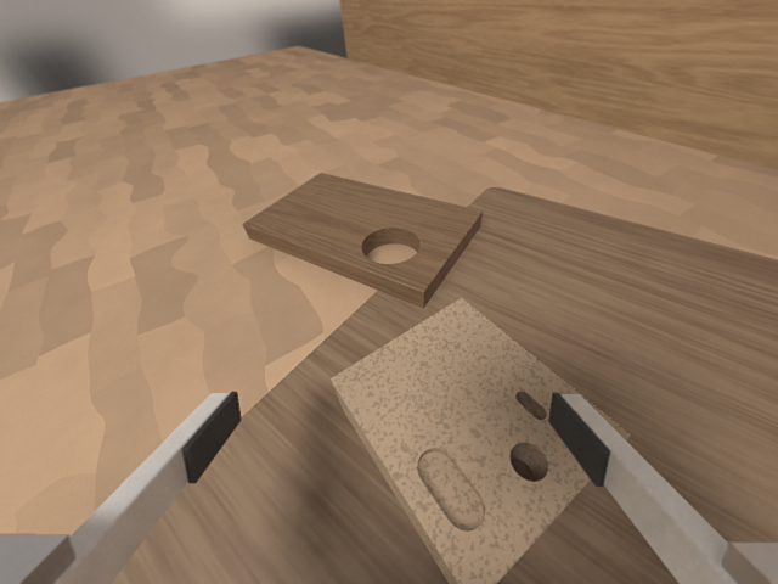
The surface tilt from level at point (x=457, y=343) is 0°.
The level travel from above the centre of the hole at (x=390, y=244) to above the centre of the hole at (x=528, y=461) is 140 millimeters.
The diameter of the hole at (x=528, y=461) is 11 millimeters.
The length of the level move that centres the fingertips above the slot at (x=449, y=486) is 25 millimeters.
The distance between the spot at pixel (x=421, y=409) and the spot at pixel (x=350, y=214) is 161 millimeters.
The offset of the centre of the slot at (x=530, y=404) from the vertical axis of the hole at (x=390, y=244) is 126 millimeters.
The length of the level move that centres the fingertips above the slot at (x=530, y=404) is 47 millimeters.
